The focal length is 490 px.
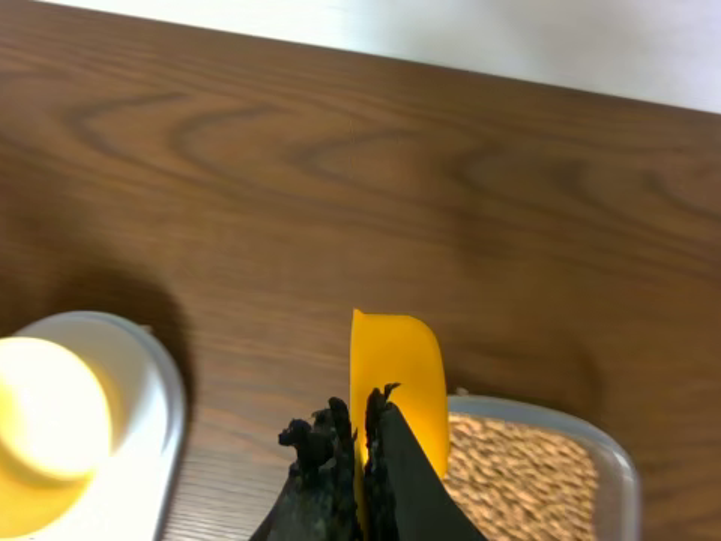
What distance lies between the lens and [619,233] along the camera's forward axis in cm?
41.6

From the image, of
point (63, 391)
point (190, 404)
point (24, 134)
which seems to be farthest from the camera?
point (24, 134)

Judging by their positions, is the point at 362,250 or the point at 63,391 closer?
the point at 63,391

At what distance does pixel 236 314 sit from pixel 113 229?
0.125 meters

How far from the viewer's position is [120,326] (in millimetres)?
349

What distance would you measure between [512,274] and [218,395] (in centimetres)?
25.6

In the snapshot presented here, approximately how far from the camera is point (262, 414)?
1.235 ft

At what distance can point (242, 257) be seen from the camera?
394mm

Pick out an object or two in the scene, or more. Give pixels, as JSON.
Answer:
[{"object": "yellow scoop", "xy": [395, 386]}]

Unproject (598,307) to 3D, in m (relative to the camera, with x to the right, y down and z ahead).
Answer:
(0.195, 0.030, 0.406)

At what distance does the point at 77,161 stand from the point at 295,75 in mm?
198

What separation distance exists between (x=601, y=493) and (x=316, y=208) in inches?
11.49

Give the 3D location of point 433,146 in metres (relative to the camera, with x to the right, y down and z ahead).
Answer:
(0.062, -0.106, 0.419)

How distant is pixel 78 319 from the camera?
34.5cm

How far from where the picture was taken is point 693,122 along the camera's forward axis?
0.437 meters

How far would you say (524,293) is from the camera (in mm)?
404

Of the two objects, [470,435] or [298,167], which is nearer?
[470,435]

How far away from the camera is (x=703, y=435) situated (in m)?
0.394
